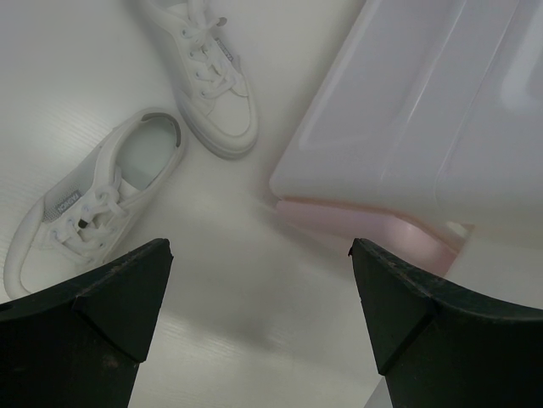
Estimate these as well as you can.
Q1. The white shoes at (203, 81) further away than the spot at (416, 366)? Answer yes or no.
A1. yes

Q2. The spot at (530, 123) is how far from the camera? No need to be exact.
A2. 14cm

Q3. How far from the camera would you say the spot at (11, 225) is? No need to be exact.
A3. 33cm

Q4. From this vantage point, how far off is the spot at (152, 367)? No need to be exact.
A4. 40cm

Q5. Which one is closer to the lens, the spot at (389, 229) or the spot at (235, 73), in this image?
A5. the spot at (389, 229)

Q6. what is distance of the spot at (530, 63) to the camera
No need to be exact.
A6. 15cm

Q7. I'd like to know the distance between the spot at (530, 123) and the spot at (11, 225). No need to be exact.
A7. 43cm

